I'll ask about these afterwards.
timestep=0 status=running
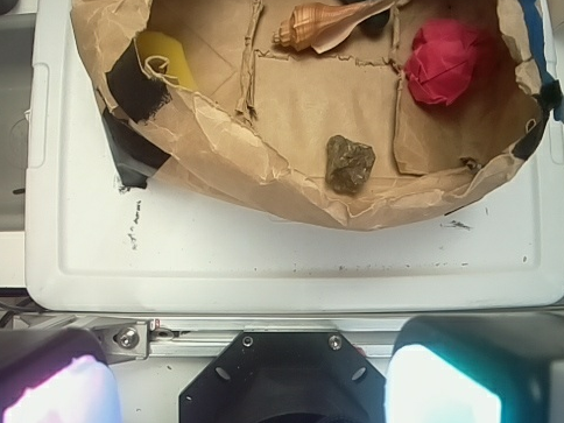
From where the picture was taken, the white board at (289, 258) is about 28.9 cm away.
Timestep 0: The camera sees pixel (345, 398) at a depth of 23.6 cm.
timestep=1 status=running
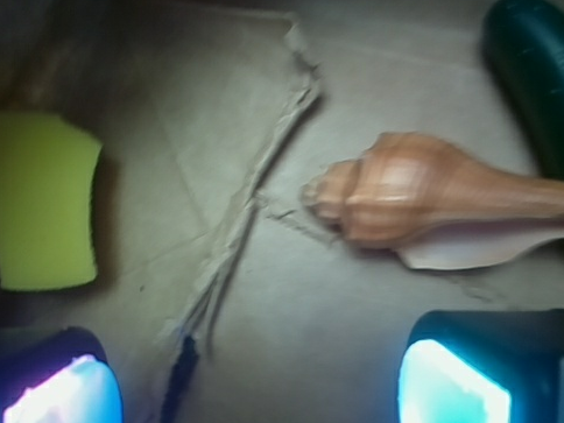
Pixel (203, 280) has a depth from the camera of 11.6 cm.
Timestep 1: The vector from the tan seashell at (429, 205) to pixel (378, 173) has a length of 1.4 cm.
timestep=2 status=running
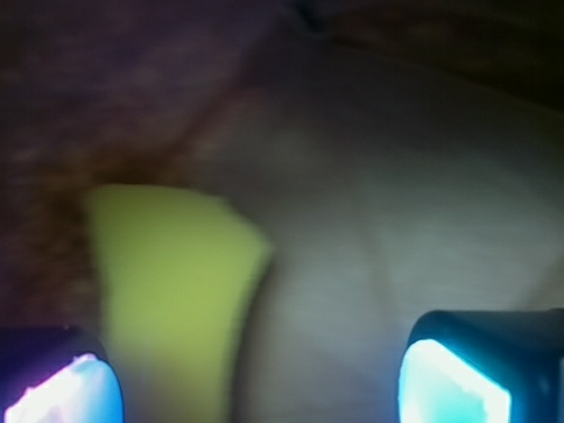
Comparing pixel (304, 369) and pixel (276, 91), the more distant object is pixel (276, 91).
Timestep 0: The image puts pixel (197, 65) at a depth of 28.7 cm.
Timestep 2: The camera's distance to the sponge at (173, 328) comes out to 10.7 cm.
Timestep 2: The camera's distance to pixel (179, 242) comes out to 11.3 cm.
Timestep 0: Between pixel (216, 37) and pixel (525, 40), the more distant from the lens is pixel (216, 37).
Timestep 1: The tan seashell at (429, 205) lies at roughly 9.1 cm from the camera.
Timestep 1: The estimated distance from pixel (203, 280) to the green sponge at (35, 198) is 5.6 cm.
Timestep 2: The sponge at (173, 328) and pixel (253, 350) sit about 2.5 cm from each other.
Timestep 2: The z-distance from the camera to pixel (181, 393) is 10.2 cm.
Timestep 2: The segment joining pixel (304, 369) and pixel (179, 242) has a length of 5.0 cm.
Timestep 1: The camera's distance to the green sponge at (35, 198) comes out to 10.6 cm.
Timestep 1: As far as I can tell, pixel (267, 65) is 12.8 cm from the camera.
